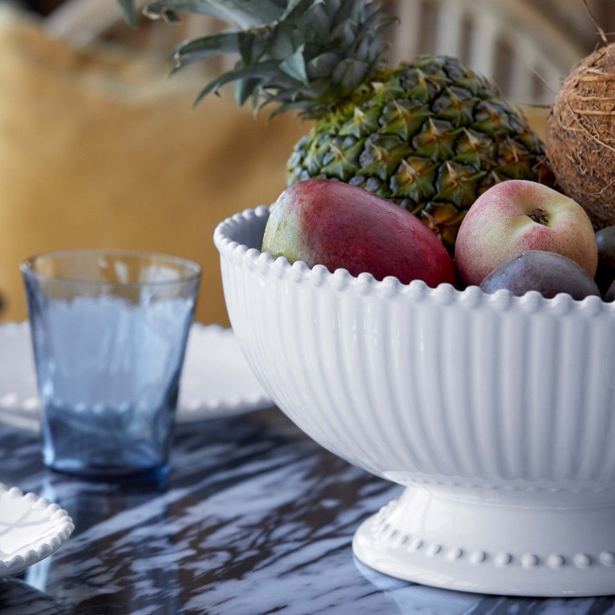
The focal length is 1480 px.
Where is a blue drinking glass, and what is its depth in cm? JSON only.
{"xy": [108, 357], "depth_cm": 81.6}
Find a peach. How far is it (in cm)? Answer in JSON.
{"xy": [523, 229], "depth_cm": 68.2}
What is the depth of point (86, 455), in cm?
80.9
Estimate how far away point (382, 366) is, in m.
0.631
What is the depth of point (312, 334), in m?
0.644
